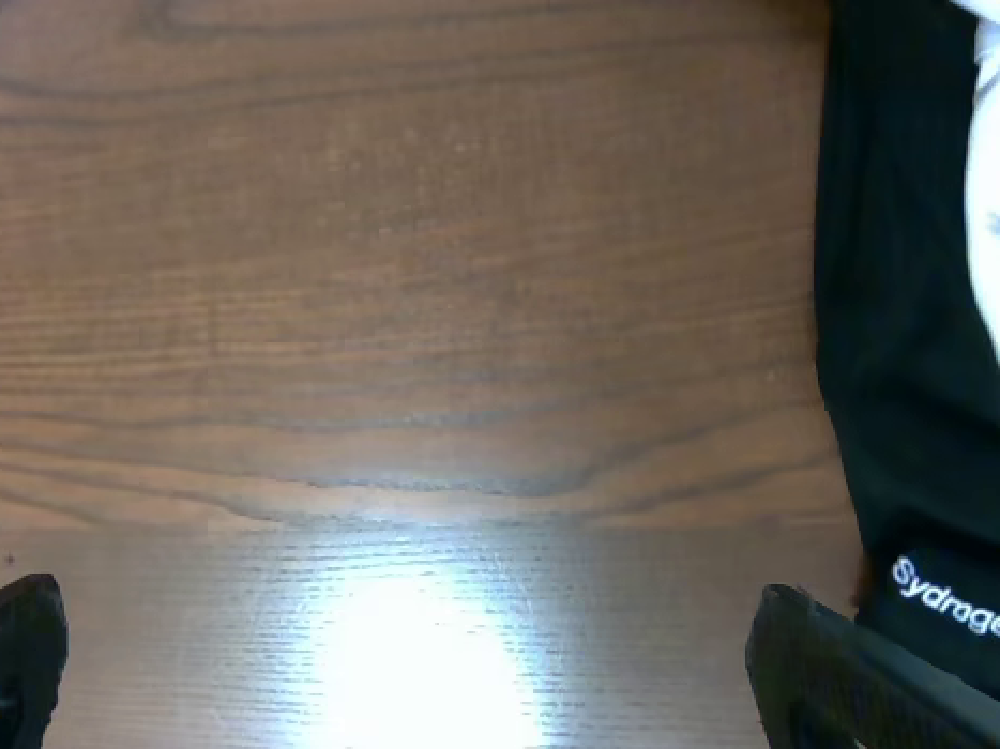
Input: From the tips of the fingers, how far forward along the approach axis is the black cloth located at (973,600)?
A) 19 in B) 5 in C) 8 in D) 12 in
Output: B)
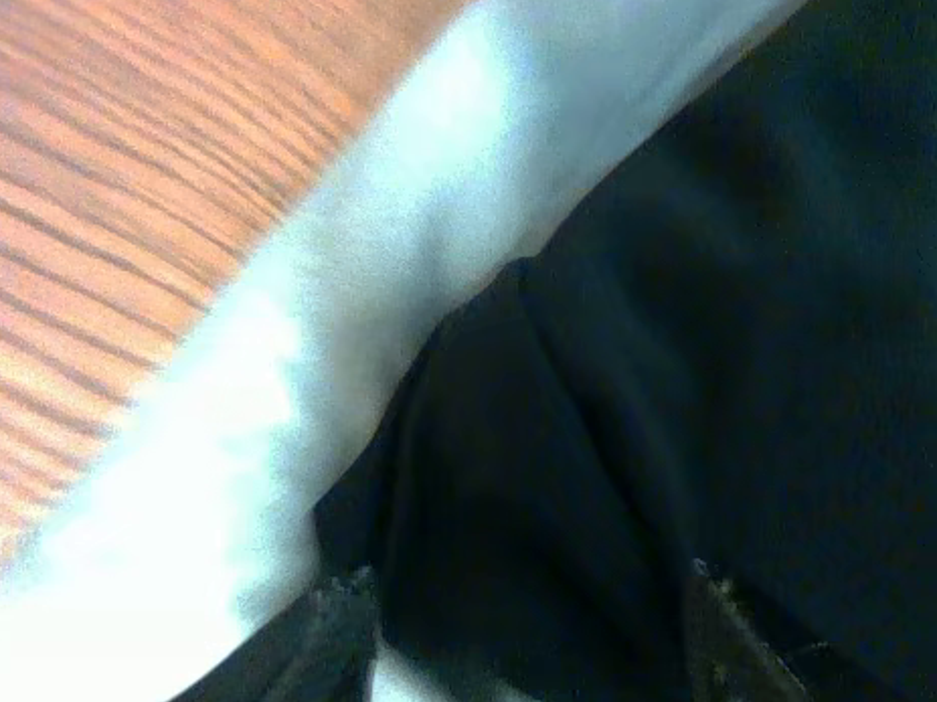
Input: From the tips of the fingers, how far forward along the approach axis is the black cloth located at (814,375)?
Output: 2 in.
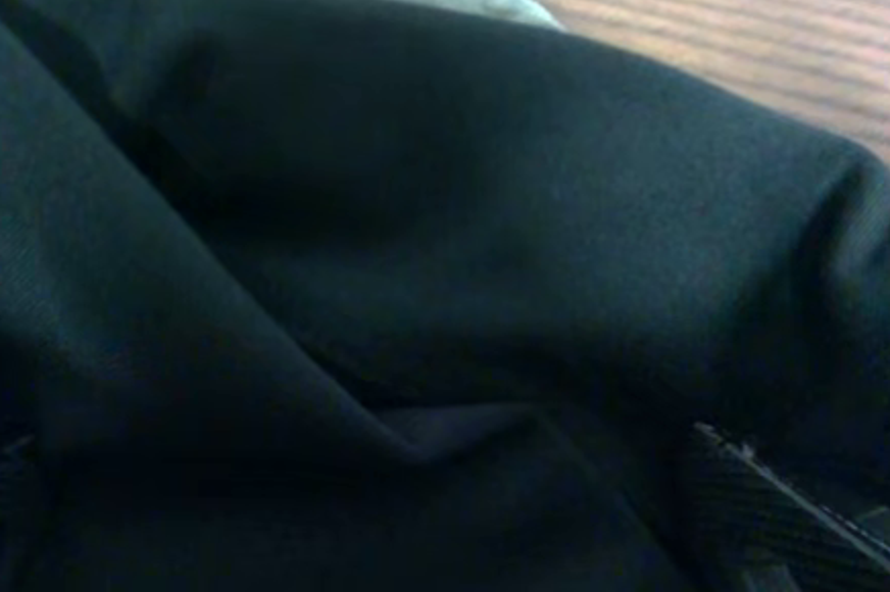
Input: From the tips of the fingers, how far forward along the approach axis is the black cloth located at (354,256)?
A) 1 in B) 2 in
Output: A)
